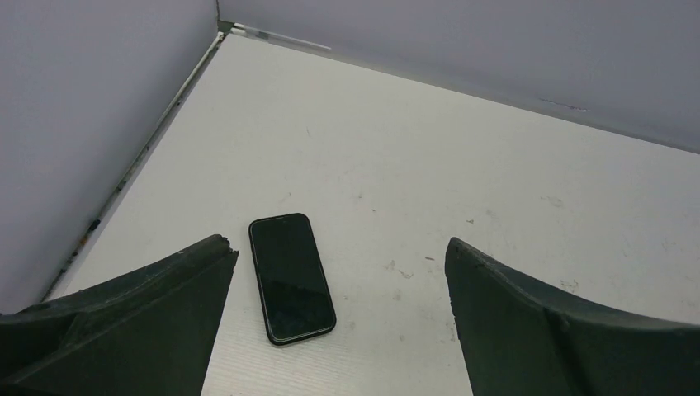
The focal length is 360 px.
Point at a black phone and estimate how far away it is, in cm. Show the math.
Pixel: (290, 276)
Endpoints: (279, 216), (304, 339)
Apparent size = √((304 − 279)² + (339 − 216)²) = 126 px
Physical size ≈ 15.0 cm
Distance from the camera = focal length × physical size ÷ apparent size = 360 × 15.0 ÷ 126 = 42.9 cm
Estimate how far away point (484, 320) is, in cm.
10.4
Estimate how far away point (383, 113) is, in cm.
59.6
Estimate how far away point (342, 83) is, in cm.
61.9
